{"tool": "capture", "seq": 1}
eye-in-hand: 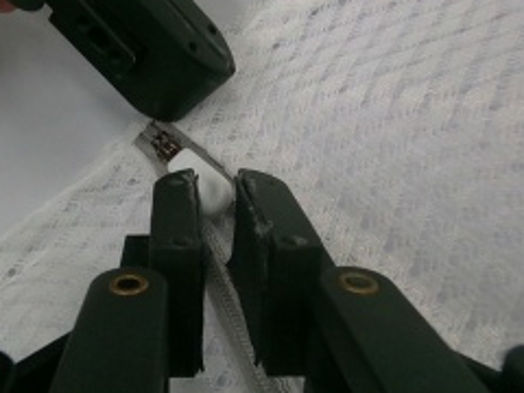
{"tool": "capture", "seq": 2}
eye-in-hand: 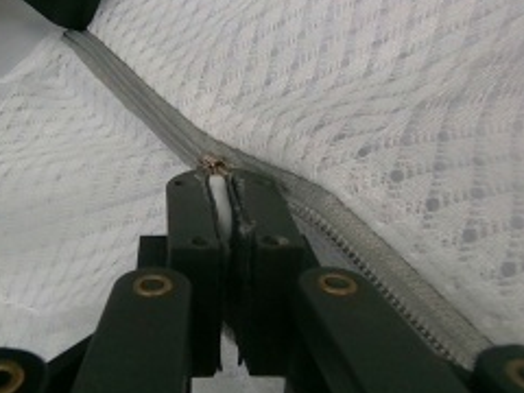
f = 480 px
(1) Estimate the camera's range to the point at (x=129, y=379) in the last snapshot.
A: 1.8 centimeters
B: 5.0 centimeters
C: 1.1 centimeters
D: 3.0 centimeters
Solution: B
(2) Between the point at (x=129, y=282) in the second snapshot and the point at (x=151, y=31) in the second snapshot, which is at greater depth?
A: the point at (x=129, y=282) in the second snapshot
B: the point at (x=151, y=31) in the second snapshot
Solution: B
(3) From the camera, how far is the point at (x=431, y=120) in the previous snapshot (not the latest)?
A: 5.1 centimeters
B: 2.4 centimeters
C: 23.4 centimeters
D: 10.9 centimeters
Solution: D
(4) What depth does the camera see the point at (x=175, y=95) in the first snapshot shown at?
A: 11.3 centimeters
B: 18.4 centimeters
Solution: A
